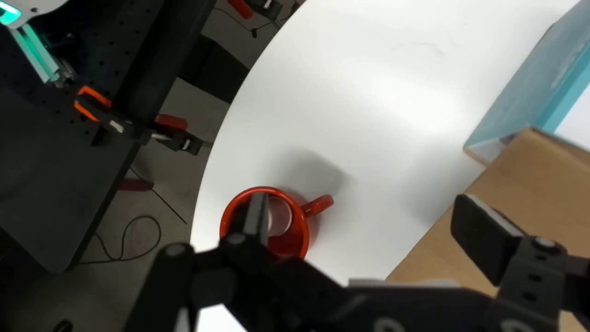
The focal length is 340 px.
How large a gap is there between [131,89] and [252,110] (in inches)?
5.46

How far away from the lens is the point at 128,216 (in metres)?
1.420

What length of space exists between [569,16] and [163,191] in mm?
1366

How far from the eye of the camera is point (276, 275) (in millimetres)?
92

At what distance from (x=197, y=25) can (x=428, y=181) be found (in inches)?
12.00

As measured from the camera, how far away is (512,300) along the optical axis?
0.083 meters

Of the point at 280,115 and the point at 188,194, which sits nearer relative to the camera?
the point at 280,115

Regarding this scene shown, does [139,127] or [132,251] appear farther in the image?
[132,251]

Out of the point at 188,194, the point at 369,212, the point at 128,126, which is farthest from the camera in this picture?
the point at 188,194

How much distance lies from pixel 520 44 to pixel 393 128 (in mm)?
150

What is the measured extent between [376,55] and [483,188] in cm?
22.0

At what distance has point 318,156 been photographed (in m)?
0.399

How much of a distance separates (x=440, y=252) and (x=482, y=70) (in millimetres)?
225

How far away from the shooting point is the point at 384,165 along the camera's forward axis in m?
0.380

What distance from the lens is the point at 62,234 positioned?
397mm

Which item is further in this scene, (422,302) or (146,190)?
(146,190)

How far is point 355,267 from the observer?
0.385 m

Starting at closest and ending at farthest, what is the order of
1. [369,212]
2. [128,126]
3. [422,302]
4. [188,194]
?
[422,302] → [128,126] → [369,212] → [188,194]

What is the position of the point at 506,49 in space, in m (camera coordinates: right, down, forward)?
(0.219, -0.122, 0.351)

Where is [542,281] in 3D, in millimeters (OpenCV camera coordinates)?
(66, 31, 91)

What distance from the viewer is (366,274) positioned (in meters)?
0.381

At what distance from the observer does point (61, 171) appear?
1.317 feet

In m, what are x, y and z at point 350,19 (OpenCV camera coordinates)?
(0.064, -0.172, 0.394)
